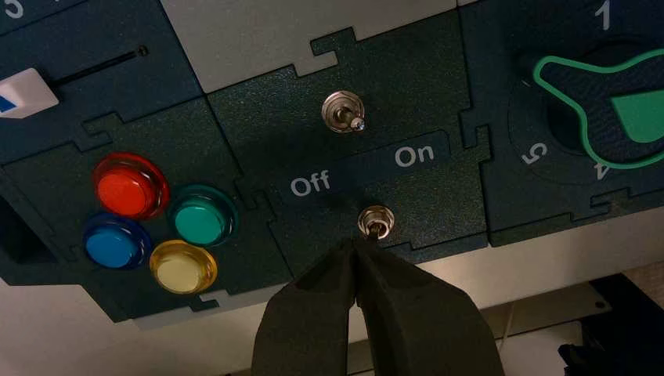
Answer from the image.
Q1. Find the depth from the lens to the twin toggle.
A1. Around 5.2 inches.

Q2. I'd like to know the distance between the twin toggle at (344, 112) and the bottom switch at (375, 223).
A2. Best guess: 2.1 inches.

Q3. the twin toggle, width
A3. It measures about 0.7 inches.

